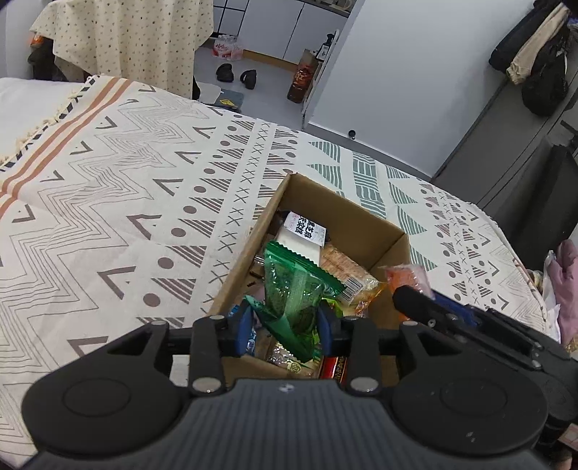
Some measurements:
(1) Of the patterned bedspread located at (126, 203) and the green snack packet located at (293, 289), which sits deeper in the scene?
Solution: The patterned bedspread
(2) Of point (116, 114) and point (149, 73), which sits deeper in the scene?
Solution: Point (149, 73)
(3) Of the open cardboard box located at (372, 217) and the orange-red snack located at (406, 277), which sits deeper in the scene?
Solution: The open cardboard box
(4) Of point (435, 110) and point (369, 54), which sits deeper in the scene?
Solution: Point (435, 110)
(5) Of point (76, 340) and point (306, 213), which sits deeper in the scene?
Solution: Point (306, 213)
